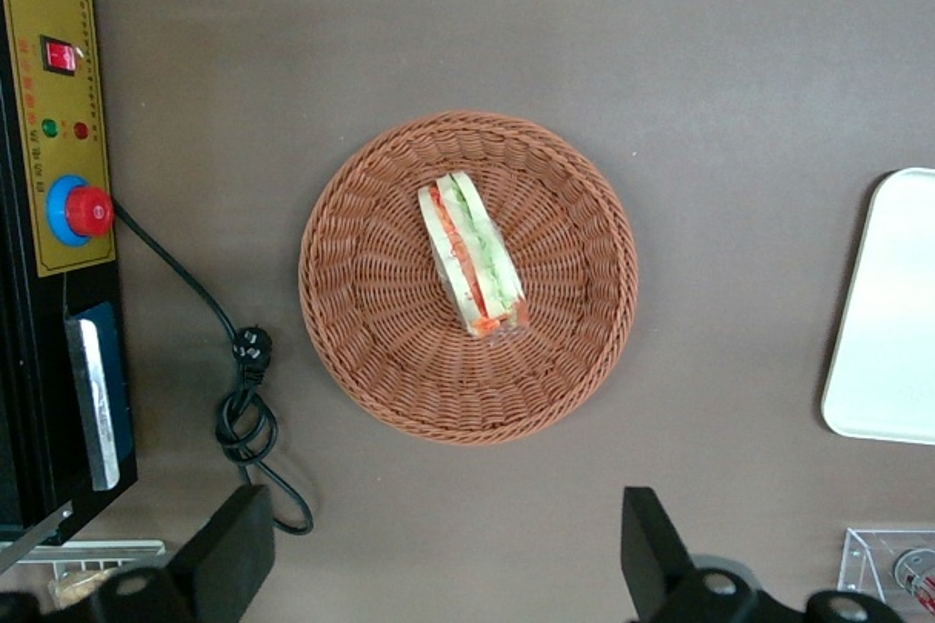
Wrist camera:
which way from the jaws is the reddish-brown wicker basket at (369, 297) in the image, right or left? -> left
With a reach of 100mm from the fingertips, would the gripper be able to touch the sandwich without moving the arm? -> no
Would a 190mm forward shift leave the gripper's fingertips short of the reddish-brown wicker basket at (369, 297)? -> yes
